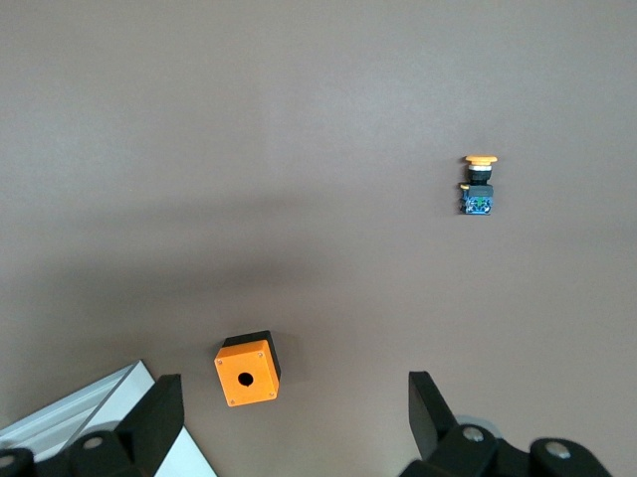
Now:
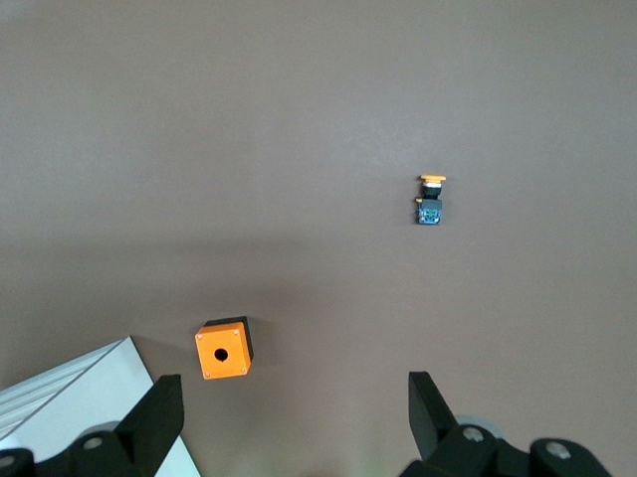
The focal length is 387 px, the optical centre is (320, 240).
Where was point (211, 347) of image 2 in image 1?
[234, 372]
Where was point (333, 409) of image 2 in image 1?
[374, 424]
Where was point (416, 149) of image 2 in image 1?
[458, 125]
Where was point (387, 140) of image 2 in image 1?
[423, 117]
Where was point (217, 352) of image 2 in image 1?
[241, 376]
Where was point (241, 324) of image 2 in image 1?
[265, 342]
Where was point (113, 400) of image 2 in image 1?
hidden
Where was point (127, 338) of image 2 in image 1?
[139, 362]
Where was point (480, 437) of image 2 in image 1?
on the gripper
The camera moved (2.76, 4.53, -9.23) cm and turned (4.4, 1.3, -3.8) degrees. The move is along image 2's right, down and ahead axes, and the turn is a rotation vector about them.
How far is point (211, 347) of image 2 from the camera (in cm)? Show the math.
In image 1: (234, 372)
Lens distortion: small
Without the rotation = (234, 372) rotated by (-4.4, -1.3, 3.8) degrees = (212, 400)
Parallax in y = 400 - 347 = 53 px
Pixels from centre = 400 - 240 = 160 px
Depth = (focal length · move down - pixels from centre · move ahead) / parallax = (387 · 4.53 - 160 · (-9.23)) / 53 = (1753.11 - (-1476.8)) / 53 = 3229.91 / 53 = 60.9 cm
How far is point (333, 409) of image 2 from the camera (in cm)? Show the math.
In image 1: (374, 424)
Lens distortion: small
Without the rotation = (374, 424) rotated by (-4.4, -1.3, 3.8) degrees = (353, 464)
Parallax in y = 464 - 409 = 55 px
Pixels from centre = 464 - 240 = 224 px
Depth = (focal length · move down - pixels from centre · move ahead) / parallax = (387 · 4.53 - 224 · (-9.23)) / 55 = (1753.11 - (-2067.52)) / 55 = 3820.63 / 55 = 69.5 cm
